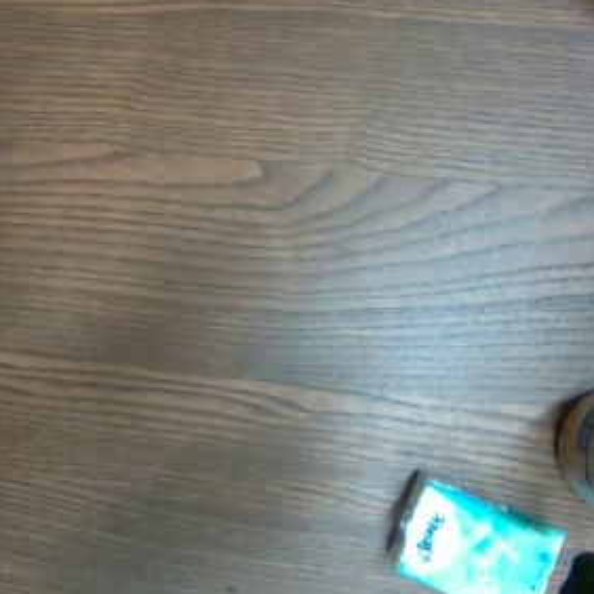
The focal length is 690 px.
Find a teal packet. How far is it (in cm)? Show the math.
Pixel: (472, 548)
Endpoints: (398, 518), (548, 581)
Apparent size = √((548 - 398)² + (581 - 518)²) = 163 px
Physical size ≈ 7.8 cm
Distance from the camera = focal length · physical size / apparent size = 690 · 7.8 / 163 = 33.0 cm
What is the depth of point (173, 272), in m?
0.388
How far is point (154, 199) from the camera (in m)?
0.390
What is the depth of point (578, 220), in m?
0.371
